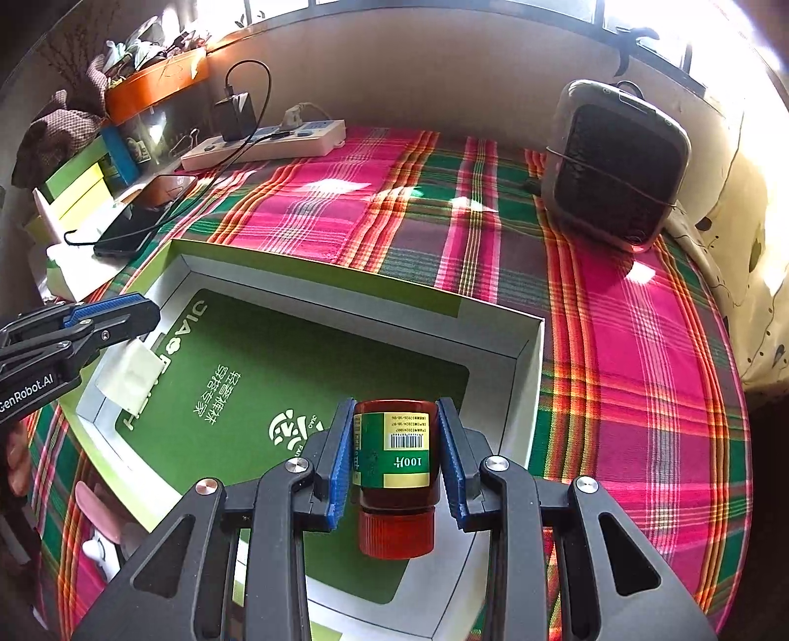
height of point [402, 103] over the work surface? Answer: Relative to the work surface, the height of point [402, 103] is 33 mm.
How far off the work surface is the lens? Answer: The lens's height over the work surface is 134 mm.
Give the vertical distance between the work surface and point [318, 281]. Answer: Relative to the work surface, the height of point [318, 281] is 25 mm.
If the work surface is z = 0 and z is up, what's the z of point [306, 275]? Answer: Point [306, 275] is 27 mm above the work surface.
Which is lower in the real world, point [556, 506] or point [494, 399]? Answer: The one that's lower is point [494, 399].
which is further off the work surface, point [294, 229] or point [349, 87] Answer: The one that's higher is point [349, 87].
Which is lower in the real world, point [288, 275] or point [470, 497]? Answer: The one that's lower is point [288, 275].
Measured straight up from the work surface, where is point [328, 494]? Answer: Measured up from the work surface, point [328, 494] is at 55 mm.
